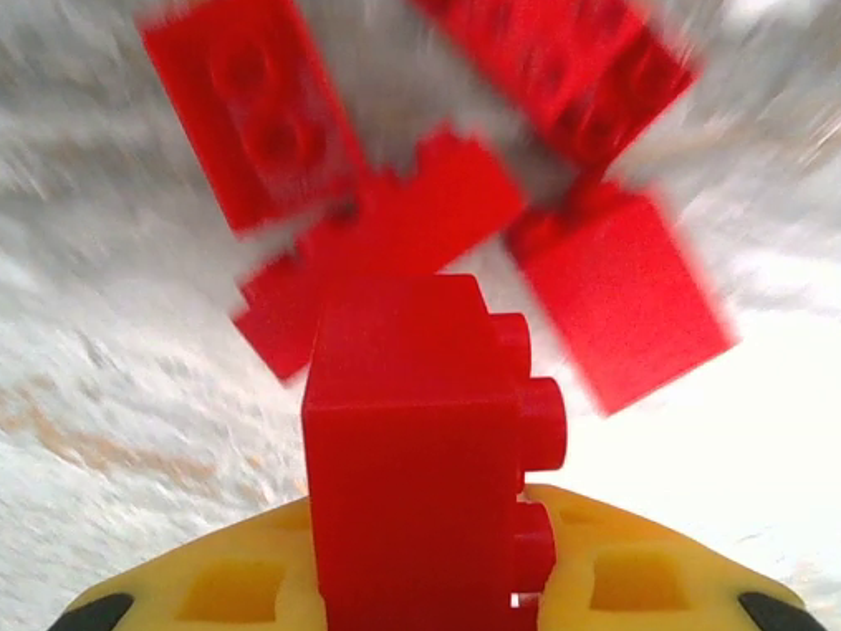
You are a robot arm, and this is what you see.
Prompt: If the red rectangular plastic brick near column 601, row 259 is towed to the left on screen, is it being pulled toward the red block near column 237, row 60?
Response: yes

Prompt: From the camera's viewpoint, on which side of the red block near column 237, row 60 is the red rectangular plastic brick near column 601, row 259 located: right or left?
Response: right

